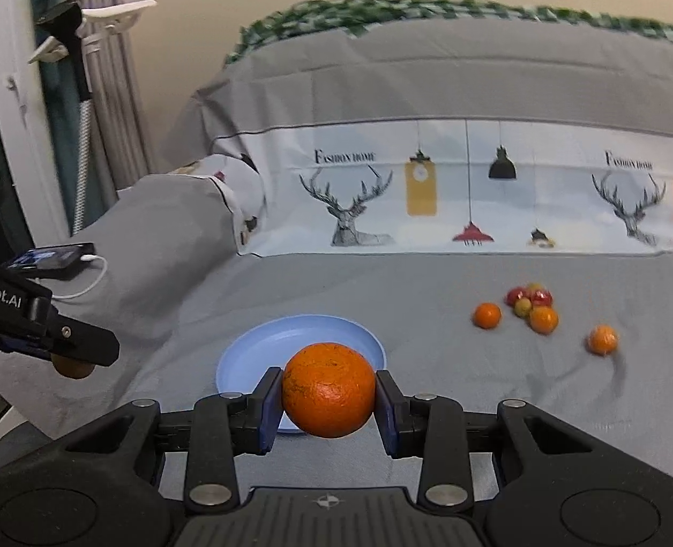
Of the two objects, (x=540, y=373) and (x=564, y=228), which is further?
(x=564, y=228)

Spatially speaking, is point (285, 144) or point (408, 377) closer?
point (408, 377)

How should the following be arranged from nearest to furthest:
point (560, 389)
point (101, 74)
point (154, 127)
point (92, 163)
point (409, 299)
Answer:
1. point (560, 389)
2. point (409, 299)
3. point (101, 74)
4. point (92, 163)
5. point (154, 127)

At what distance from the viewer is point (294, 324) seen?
53.5 cm

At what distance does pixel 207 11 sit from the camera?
89.9 centimetres

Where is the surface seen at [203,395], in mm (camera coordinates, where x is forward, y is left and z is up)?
(447, 158, -145)

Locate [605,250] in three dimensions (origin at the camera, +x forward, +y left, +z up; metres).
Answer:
(0.638, -0.510, 0.047)

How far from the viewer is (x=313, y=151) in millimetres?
816

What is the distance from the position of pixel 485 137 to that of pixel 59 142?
1.084 meters

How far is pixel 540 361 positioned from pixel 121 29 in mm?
1059

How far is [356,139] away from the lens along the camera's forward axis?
790 millimetres

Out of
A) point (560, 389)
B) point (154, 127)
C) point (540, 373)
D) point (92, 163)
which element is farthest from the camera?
point (154, 127)

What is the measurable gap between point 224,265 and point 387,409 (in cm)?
65.4

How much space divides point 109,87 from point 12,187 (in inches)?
17.17

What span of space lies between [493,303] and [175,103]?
1.038m

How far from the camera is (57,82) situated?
31.77 inches

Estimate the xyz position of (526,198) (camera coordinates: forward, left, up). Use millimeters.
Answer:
(731, -381, 152)

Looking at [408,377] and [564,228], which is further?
[564,228]

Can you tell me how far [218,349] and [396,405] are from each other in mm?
459

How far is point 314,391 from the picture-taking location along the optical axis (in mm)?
122

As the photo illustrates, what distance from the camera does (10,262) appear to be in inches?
17.29

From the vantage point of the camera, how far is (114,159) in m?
0.947

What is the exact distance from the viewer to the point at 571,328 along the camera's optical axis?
1.568 feet
